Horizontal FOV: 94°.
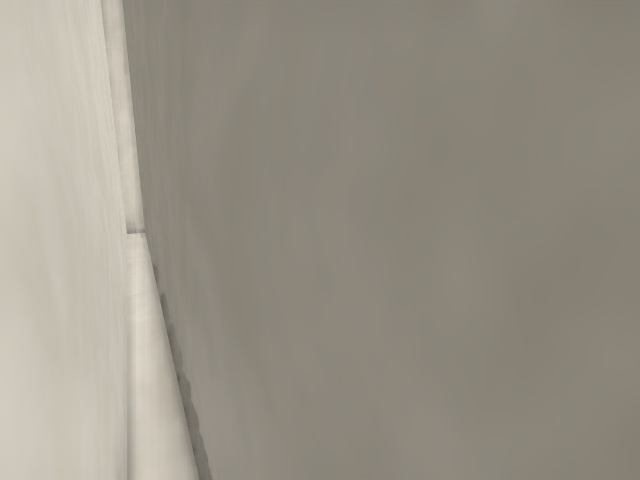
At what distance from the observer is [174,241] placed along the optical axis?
38.46 inches

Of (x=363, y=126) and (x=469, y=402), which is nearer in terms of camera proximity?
(x=469, y=402)

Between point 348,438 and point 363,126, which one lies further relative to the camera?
point 348,438

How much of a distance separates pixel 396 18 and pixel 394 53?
1.4 centimetres

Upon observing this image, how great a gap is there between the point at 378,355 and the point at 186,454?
125.1 cm

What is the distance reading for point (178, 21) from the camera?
0.568 meters

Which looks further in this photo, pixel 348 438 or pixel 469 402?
pixel 348 438

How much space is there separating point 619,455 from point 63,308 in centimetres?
55.5

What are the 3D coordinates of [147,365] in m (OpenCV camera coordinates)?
(-0.861, 0.627, 1.498)

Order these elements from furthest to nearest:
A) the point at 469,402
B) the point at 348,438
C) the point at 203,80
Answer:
the point at 203,80 > the point at 348,438 > the point at 469,402

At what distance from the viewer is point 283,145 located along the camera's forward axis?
0.774 ft

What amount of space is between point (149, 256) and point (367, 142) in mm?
3398

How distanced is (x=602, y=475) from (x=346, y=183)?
14.6 centimetres

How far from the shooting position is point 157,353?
159.1 centimetres

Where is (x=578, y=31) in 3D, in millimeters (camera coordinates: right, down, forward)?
(69, -55, 80)

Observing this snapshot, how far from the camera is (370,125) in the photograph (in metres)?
0.150

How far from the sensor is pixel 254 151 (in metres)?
0.291

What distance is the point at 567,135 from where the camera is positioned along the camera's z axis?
8.4 cm

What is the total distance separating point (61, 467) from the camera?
13.36 inches

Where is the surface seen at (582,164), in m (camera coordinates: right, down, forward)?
(0.071, -0.021, 0.082)

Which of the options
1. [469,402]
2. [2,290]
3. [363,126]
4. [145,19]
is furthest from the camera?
[145,19]

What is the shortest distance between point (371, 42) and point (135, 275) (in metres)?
2.935

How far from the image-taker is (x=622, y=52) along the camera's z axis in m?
0.073
